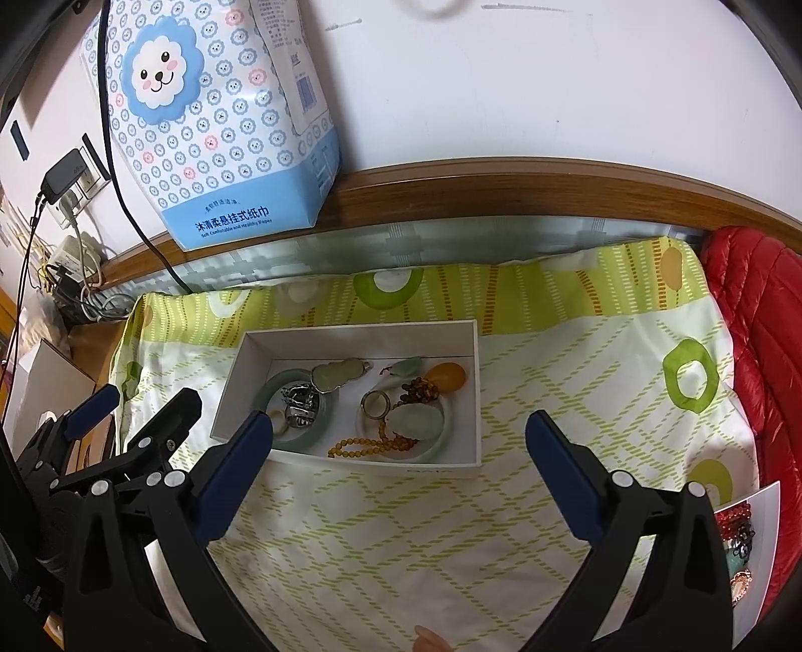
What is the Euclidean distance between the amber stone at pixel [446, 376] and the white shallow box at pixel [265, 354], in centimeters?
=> Around 15.8 cm.
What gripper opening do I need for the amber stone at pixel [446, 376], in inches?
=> Around 0.9 in.
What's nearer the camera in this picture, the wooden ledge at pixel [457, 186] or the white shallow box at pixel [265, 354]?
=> The wooden ledge.
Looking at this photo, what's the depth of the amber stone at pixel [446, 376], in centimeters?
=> Around 21.0 cm.
